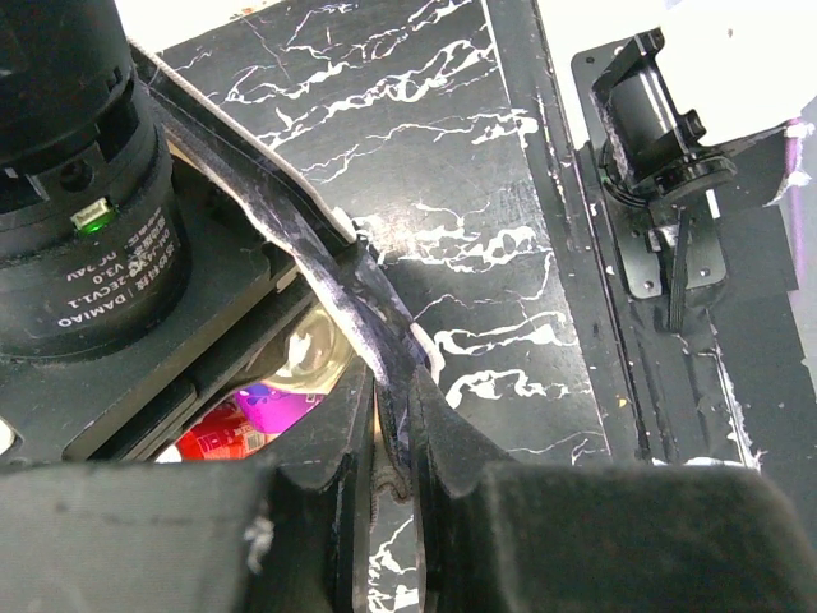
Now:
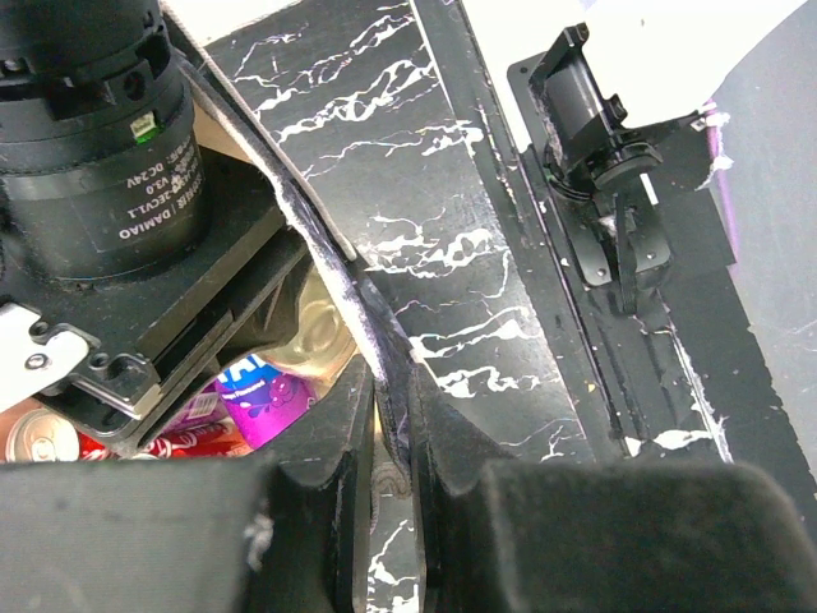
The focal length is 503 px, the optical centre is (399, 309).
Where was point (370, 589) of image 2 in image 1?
[375, 575]
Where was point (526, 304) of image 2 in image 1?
[564, 310]
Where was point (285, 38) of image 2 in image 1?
[341, 8]
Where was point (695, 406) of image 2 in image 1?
[731, 436]
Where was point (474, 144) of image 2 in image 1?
[527, 136]
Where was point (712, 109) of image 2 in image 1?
[797, 119]
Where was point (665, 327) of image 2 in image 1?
[710, 350]
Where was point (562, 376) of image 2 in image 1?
[593, 387]
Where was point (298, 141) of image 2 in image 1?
[345, 118]
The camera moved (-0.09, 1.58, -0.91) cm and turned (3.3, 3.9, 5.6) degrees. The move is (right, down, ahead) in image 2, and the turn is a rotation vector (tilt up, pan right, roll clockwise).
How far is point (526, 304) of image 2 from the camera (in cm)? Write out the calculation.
In image 1: (564, 310)
Lens distortion: small
With the camera's turn undone = (564, 310) rotated by (-3.3, -3.9, -5.6) degrees = (528, 324)
Parallax in y = 324 - 304 = 20 px
Pixels from centre = 324 - 309 = 15 px
Depth = (focal length * move down - pixels from centre * move ahead) / parallax = (503 * 1.58 - 15 * (-0.91)) / 20 = (794.74 - (-13.65)) / 20 = 808.39 / 20 = 40.4 cm
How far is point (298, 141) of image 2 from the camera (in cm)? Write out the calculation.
In image 1: (345, 118)
Lens distortion: small
With the camera's turn undone = (345, 118) rotated by (-3.3, -3.9, -5.6) degrees = (295, 156)
Parallax in y = 156 - 141 = 15 px
Pixels from centre = 156 - 309 = -153 px
Depth = (focal length * move down - pixels from centre * move ahead) / parallax = (503 * 1.58 - (-153) * (-0.91)) / 15 = (794.74 - 139.23) / 15 = 655.51 / 15 = 43.7 cm
